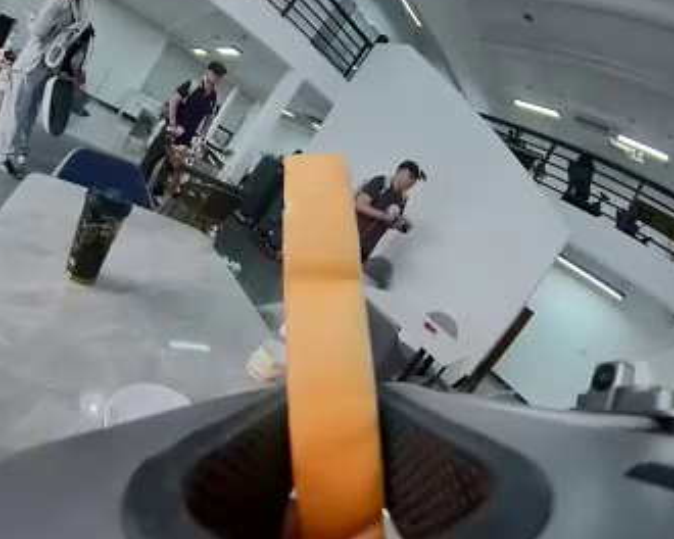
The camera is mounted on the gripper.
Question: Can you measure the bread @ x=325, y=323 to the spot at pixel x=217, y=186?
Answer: 240.0 centimeters.

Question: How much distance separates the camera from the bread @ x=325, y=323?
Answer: 9.9 centimeters.

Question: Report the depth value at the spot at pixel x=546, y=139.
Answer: 395.9 centimeters.

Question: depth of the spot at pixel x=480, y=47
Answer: 509.5 centimeters.

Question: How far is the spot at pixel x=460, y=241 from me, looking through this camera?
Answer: 292.1 centimeters.

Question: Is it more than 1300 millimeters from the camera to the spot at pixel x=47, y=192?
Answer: No.

